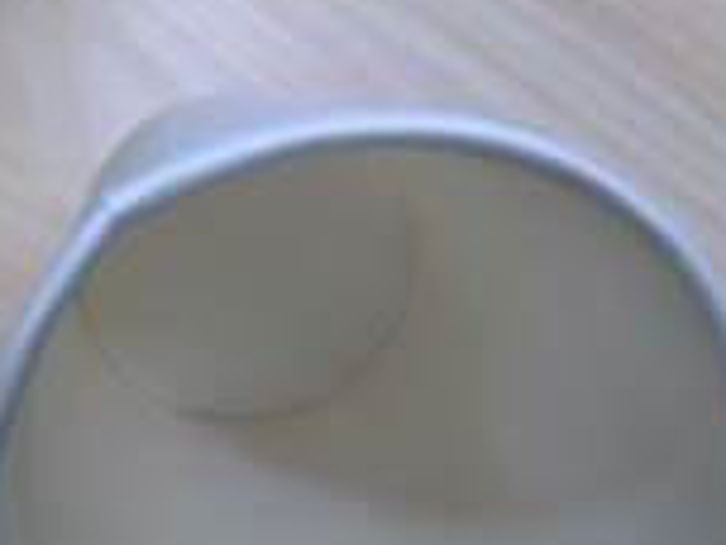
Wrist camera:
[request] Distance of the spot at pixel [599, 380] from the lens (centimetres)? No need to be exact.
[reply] about 10 centimetres
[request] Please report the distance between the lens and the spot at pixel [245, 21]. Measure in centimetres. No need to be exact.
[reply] about 20 centimetres
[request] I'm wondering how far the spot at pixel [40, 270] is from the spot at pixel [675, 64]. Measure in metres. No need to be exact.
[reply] about 0.13 metres
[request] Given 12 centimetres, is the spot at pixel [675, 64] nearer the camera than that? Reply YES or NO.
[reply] NO
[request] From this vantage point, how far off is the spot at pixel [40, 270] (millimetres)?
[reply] about 186 millimetres
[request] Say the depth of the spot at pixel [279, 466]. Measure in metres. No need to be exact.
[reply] about 0.14 metres
